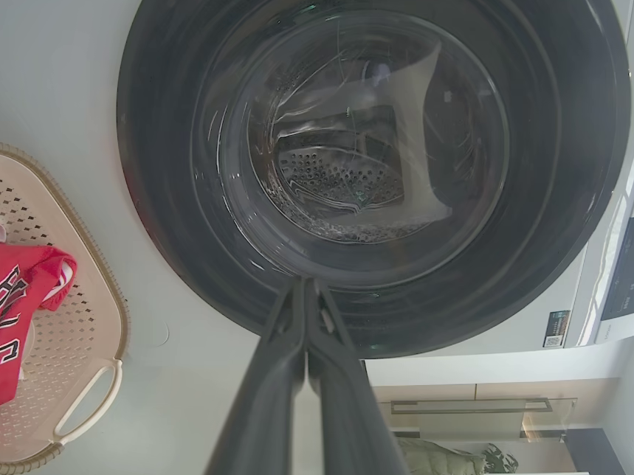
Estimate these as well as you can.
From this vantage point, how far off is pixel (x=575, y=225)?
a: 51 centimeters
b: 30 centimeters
b: 30 centimeters
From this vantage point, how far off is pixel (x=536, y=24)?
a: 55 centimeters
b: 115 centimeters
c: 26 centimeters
c: 26 centimeters
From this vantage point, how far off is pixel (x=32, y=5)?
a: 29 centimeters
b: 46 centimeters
a: 29 centimeters
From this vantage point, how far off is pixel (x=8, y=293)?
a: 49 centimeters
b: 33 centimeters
b: 33 centimeters
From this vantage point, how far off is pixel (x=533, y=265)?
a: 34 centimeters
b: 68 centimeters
a: 34 centimeters
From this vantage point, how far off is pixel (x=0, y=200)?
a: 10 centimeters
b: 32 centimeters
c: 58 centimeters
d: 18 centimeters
b: 32 centimeters
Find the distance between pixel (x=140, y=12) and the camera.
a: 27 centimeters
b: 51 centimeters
a: 27 centimeters
